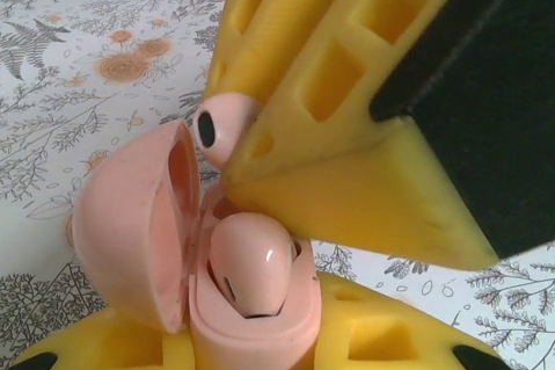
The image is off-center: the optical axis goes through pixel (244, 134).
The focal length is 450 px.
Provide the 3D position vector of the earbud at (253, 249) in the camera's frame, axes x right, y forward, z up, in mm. [1, 65, -17]
